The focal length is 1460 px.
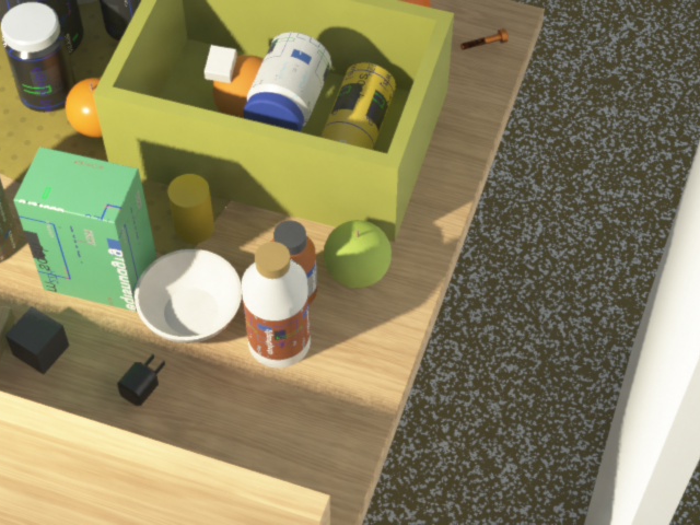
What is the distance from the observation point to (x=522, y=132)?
7.657ft

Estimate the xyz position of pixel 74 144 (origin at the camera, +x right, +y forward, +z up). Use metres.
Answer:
(-0.282, 1.498, 0.121)

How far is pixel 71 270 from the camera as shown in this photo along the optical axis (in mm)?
1355

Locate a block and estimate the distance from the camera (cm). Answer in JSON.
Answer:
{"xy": [220, 63], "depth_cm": 144.4}

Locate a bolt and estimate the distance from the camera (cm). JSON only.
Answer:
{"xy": [487, 39], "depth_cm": 156.2}

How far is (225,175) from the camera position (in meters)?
1.43

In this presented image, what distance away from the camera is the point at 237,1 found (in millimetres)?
1498

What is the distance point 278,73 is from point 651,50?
46.97 inches

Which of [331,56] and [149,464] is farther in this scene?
[331,56]

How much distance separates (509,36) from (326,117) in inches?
8.96

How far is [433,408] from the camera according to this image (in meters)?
2.06

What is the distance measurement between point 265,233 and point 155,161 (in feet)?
0.42

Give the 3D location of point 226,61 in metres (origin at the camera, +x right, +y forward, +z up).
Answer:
(-0.122, 1.445, 0.199)

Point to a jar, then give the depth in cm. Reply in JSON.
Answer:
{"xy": [37, 56], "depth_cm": 144.4}

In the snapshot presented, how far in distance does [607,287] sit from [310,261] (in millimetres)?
937

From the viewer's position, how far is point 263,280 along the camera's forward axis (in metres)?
1.26

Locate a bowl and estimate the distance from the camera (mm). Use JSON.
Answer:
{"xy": [188, 295], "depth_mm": 1395}

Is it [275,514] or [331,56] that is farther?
[331,56]

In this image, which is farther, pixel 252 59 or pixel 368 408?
pixel 252 59

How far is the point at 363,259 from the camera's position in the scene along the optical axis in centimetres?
135.8

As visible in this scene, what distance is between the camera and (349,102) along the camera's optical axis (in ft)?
4.78
